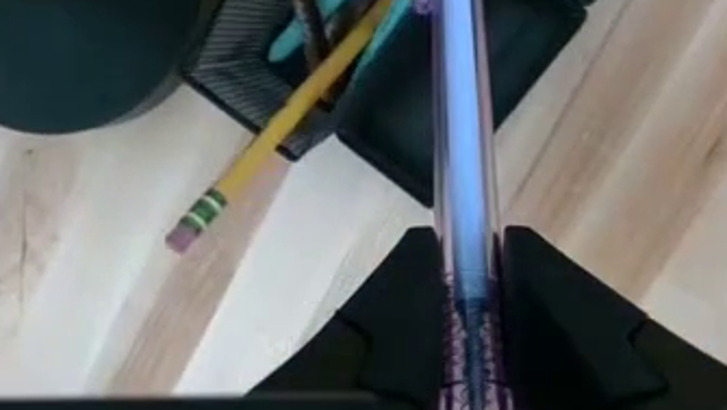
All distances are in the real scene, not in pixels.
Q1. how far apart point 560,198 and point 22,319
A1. Best guess: 28 cm.

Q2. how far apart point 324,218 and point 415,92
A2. Best guess: 8 cm.

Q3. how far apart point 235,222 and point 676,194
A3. Best guess: 21 cm.

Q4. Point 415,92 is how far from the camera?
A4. About 32 cm from the camera.

